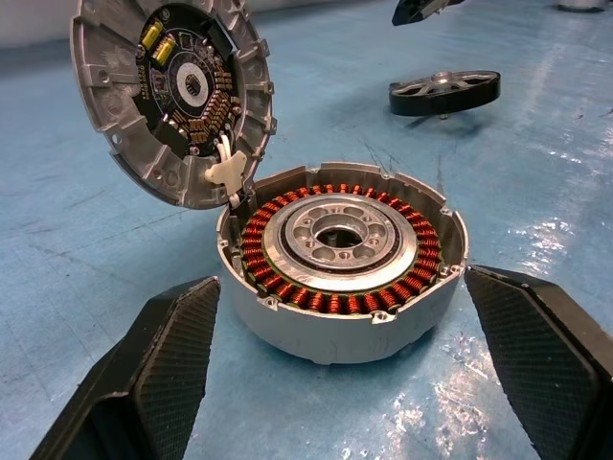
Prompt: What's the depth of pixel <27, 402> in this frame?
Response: Roughly 4.7 inches from the viewpoint.

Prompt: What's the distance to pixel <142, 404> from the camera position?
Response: 2.4 inches.

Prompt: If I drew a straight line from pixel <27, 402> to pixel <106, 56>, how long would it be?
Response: The distance is about 4.3 inches.

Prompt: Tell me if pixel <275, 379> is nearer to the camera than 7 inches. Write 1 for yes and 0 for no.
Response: 1

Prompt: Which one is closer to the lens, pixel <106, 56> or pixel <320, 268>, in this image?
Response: It's pixel <106, 56>.

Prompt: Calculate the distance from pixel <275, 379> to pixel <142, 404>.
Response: Roughly 2.8 inches in a straight line.

